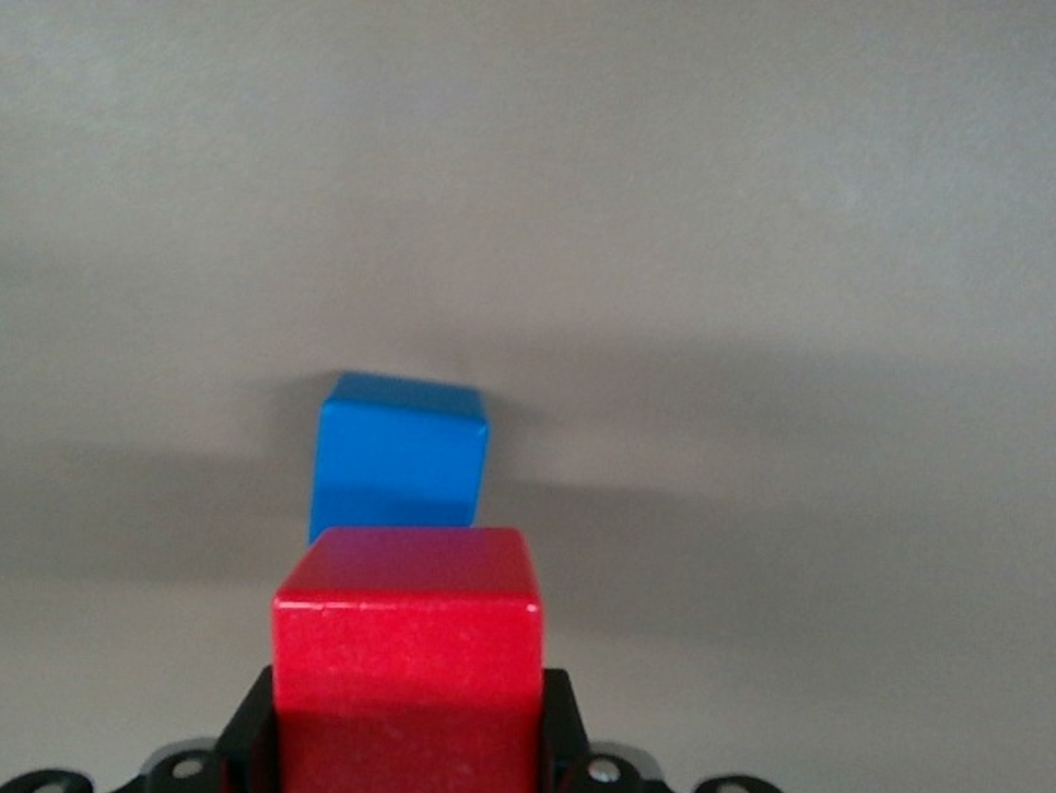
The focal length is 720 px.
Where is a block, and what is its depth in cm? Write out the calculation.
Position in the image: (408, 629)
Opposite edges: (275, 682), (541, 682)
Size in pixels = 541 - 275 = 266 px
Real size ≈ 5.0 cm
Distance = focal length * real size / size in pixels = 720 * 5.0 / 266 = 13.5 cm
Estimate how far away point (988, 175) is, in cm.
24.1
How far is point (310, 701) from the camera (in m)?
0.14
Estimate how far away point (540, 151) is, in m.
0.23
